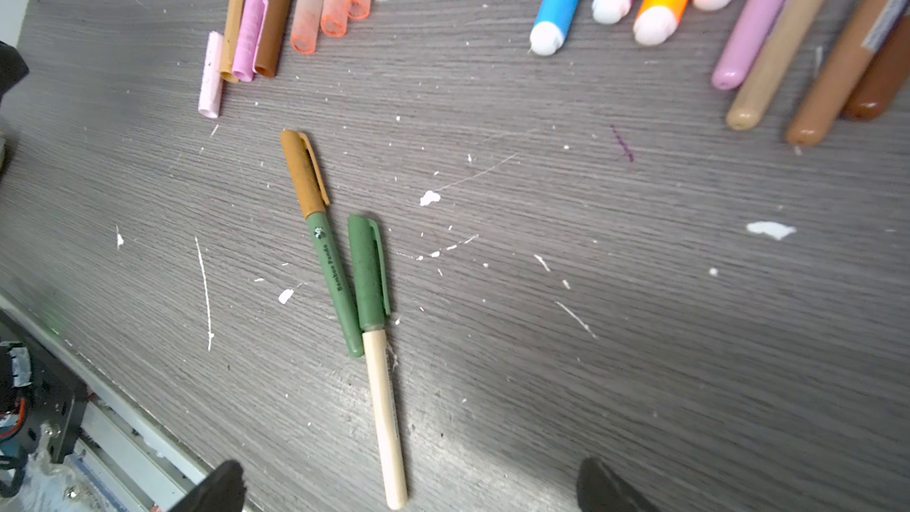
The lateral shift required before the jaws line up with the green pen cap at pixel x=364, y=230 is 2.5 centimetres to the left.
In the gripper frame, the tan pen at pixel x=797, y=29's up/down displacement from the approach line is 10.5 centimetres up.
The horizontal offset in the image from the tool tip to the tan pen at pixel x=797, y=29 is 13.6 centimetres to the right.
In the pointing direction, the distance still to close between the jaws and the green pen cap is 11.6 centimetres.
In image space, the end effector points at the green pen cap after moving up.
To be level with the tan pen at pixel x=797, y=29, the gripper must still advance 8.3 centimetres.
